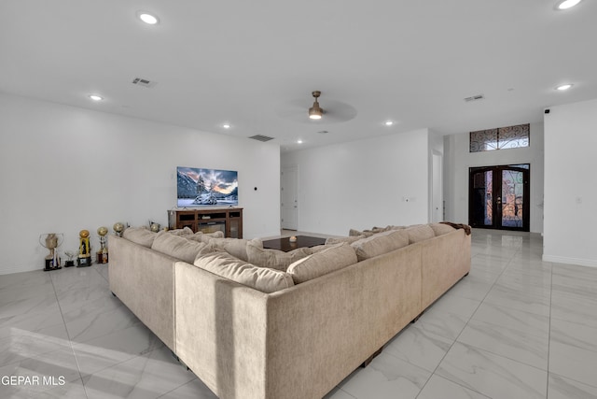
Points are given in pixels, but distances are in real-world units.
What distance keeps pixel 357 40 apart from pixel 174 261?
246cm

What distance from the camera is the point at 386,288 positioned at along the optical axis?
6.25 ft

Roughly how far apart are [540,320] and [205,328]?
2811 mm

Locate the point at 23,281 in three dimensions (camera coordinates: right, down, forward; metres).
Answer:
(-3.55, 1.06, 3.50)

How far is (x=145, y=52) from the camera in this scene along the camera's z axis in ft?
8.98

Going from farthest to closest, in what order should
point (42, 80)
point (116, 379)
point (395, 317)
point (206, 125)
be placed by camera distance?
point (206, 125), point (42, 80), point (395, 317), point (116, 379)

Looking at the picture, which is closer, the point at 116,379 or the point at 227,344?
the point at 227,344

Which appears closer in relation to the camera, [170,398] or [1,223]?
[170,398]

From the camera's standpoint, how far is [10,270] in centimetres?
390

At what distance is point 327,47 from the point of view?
8.71 ft

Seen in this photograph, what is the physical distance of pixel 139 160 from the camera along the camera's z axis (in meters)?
5.03

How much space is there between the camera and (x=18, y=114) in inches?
155

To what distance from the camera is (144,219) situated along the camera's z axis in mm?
5070

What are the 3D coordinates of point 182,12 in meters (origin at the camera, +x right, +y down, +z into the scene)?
(-0.92, -1.48, 2.15)

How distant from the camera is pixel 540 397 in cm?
149

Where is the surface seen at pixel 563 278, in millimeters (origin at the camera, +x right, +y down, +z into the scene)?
(3462, 1034, 3535)

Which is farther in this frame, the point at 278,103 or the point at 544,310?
the point at 278,103

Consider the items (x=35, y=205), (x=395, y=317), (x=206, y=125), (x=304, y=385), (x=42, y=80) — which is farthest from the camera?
(x=206, y=125)

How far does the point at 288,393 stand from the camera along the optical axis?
48.4 inches

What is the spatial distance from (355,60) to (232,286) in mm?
2649

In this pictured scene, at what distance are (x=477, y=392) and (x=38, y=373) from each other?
8.71 ft

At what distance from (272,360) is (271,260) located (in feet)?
2.01

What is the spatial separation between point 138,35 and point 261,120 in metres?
2.78
